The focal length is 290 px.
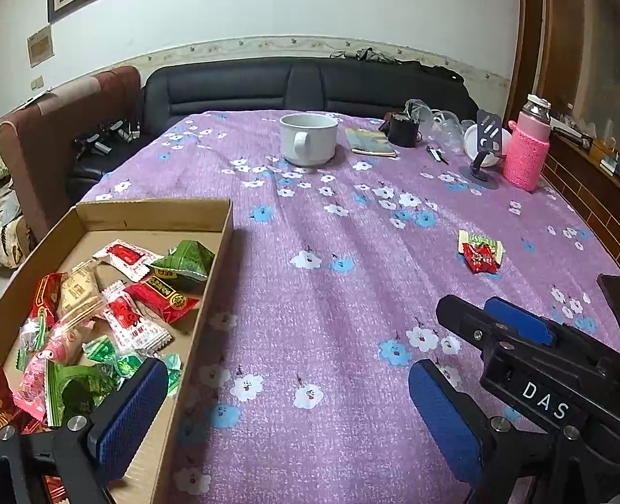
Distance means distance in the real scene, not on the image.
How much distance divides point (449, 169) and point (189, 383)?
507mm

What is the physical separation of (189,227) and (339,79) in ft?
4.360

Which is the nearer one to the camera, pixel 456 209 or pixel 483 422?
pixel 483 422

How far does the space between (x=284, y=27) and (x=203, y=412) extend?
5.780ft

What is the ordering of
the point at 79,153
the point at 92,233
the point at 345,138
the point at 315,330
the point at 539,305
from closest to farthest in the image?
the point at 315,330, the point at 539,305, the point at 92,233, the point at 345,138, the point at 79,153

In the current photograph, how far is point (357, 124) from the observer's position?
0.591m

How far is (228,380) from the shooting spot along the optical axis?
0.571ft

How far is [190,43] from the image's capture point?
130.3cm

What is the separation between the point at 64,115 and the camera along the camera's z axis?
86.1 centimetres

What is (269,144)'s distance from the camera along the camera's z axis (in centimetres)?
48.4

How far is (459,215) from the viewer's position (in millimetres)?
342

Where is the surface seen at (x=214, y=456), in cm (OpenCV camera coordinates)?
(-5.4, 11.8, 13.4)

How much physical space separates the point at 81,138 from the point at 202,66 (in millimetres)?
731

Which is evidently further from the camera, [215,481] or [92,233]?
[92,233]

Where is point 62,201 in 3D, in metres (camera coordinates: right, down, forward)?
(-1.129, -0.266, 0.979)

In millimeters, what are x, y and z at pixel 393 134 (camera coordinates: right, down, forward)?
(165, -232, 528)

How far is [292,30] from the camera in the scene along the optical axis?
129.2 centimetres

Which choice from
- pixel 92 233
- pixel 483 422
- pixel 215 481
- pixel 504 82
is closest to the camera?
pixel 483 422

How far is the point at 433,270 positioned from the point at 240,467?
23.4cm

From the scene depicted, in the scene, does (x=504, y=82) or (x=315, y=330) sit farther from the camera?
(x=504, y=82)

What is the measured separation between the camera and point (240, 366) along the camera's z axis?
183 millimetres

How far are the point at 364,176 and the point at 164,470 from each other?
38.7 cm

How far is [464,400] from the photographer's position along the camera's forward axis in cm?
7.5
